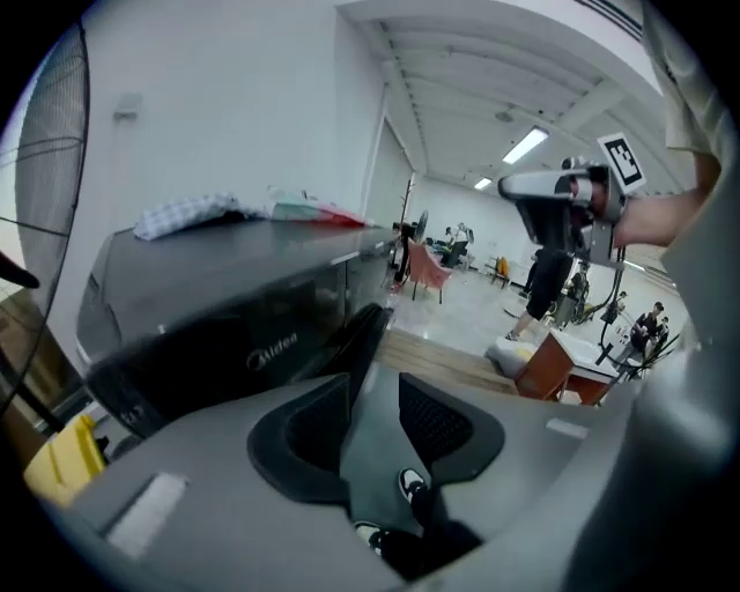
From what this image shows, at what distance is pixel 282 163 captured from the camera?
29.75 inches

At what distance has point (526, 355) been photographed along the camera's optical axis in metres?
1.346

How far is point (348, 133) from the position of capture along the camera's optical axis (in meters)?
1.116

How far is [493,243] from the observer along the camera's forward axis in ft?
15.720

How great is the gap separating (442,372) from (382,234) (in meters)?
1.257

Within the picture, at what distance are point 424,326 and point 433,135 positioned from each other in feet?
11.106

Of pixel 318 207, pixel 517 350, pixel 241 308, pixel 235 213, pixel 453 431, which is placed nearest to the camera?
pixel 453 431

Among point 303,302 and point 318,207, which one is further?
point 318,207

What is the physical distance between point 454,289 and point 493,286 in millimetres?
1922

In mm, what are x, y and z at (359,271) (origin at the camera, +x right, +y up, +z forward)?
(-18, 28, 230)

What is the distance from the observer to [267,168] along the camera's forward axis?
69.2 cm

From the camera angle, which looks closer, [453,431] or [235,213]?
[453,431]

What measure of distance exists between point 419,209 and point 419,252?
3.613m

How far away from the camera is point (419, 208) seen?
5197mm

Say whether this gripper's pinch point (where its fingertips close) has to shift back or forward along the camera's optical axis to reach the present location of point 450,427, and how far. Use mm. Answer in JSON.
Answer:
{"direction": "back", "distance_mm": 52}

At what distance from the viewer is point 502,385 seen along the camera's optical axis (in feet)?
3.708

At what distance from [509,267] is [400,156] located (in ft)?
15.090

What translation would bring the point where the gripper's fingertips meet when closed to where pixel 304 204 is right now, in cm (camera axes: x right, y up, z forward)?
(-15.6, 24.7, 23.5)

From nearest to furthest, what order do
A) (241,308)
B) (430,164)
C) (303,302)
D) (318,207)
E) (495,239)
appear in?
(241,308)
(303,302)
(318,207)
(430,164)
(495,239)

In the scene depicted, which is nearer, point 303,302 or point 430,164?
point 303,302

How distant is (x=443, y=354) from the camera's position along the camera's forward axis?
4.808 feet

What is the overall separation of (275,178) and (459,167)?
4.654 m

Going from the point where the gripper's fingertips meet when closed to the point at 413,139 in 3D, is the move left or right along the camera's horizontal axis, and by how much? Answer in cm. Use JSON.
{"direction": "right", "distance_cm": 76.5}

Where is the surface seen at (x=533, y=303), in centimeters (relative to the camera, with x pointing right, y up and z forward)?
(209.0, -14.8, 179.0)

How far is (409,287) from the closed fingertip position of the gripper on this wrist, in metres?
3.017

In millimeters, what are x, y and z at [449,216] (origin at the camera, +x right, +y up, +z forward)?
(2425, 2386, 5013)

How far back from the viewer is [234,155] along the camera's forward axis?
51.2cm
